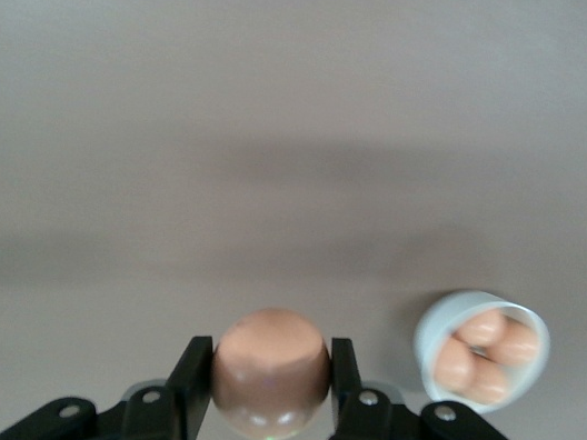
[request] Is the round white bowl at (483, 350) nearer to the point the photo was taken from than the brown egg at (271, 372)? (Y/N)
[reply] N.
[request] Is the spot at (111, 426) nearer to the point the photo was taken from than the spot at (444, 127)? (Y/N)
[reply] Y.
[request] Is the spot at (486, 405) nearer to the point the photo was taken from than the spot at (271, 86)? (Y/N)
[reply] N.
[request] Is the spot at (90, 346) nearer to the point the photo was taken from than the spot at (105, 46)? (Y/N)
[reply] N.
